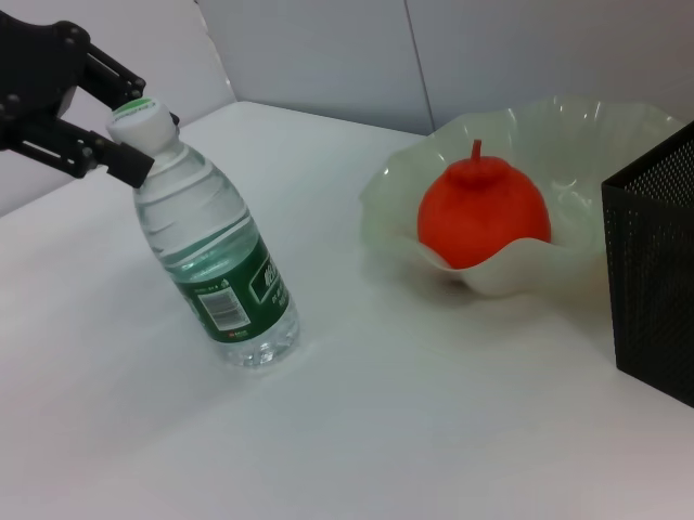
Prompt: What depth would a depth sensor at the camera report for the point at <472, 219>?
(a) 72 centimeters (b) 23 centimeters (c) 41 centimeters
Response: c

Prompt: Compare the depth of the point at <381, 33> and the point at <395, 490>; which is closer to the camera?
(a) the point at <395, 490> (b) the point at <381, 33>
Response: a

Prompt: Taking 20 centimeters as the threshold, is the point at <544, 133> beyond it from the camera?
(a) Yes (b) No
Response: a

